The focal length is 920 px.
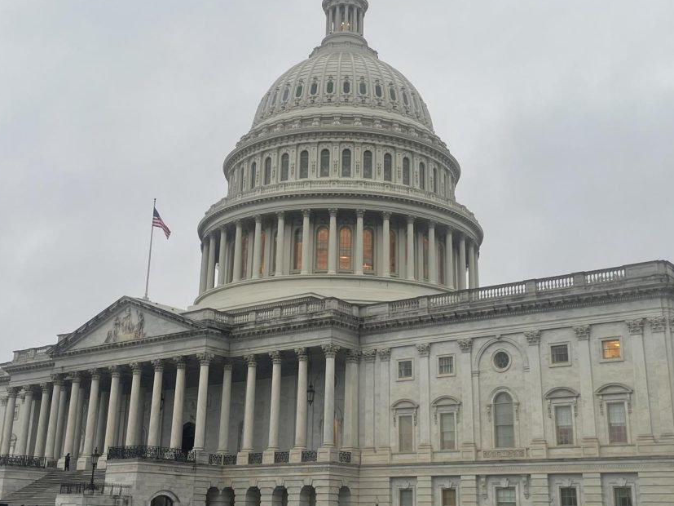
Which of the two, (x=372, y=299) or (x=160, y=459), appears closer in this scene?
(x=160, y=459)

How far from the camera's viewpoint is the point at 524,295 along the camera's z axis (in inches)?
2339

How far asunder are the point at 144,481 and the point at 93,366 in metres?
17.5

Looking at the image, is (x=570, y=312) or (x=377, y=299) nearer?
(x=570, y=312)

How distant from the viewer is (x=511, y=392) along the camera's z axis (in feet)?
194

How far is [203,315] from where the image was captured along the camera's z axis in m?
70.7

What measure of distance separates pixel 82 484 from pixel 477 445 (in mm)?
26056

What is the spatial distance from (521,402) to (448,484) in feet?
23.8

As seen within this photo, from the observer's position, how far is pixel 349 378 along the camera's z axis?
6599cm

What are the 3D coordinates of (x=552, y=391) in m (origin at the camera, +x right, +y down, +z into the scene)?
(13.31, 8.55, 57.35)

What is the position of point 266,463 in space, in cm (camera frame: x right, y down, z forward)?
(-490, 1459, 6474)

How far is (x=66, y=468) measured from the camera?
73230mm

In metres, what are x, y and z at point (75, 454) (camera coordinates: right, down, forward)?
(-21.38, 16.48, 76.67)

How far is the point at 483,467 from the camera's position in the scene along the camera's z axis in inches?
2313

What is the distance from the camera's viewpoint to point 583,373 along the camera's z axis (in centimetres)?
5625

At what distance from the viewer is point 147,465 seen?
61467 millimetres

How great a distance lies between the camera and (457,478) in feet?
197

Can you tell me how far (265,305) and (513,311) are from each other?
71.3 ft

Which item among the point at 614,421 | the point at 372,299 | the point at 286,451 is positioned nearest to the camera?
the point at 614,421

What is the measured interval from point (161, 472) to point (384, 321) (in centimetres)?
1818

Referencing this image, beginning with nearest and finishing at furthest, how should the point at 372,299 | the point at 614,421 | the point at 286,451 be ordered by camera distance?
the point at 614,421
the point at 286,451
the point at 372,299

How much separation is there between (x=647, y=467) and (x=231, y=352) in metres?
31.6

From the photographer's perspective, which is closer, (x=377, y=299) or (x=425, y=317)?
(x=425, y=317)
